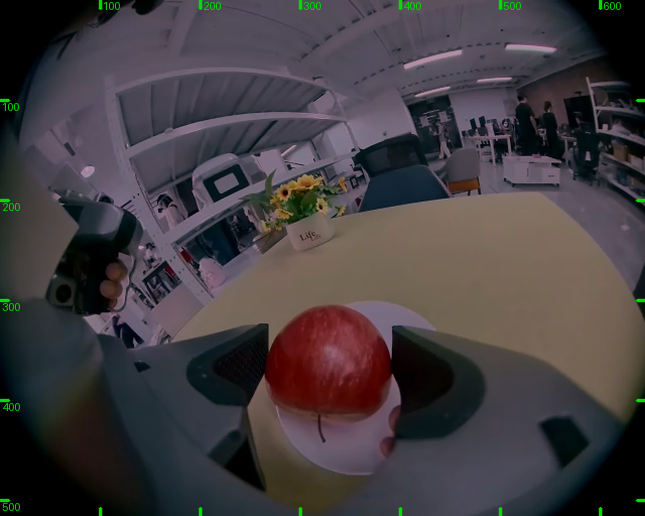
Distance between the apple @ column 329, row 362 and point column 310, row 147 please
236.0 cm
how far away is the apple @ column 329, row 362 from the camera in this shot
5.9 cm
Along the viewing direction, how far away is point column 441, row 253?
19.1 cm
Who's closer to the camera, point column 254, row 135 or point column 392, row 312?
point column 392, row 312
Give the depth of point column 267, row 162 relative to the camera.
341.7 cm
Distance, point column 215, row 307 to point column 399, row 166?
118.7 cm
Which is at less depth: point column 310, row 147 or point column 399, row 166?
point column 399, row 166
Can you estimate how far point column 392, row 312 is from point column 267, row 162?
434.9 cm
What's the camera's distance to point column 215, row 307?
33.2 cm
